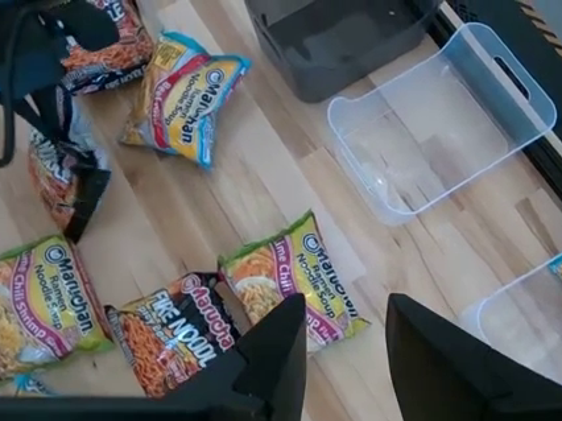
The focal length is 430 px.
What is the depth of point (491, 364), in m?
0.068
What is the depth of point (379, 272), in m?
0.464
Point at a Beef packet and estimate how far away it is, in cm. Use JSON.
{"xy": [172, 329], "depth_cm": 40.1}
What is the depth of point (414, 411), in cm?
8.5
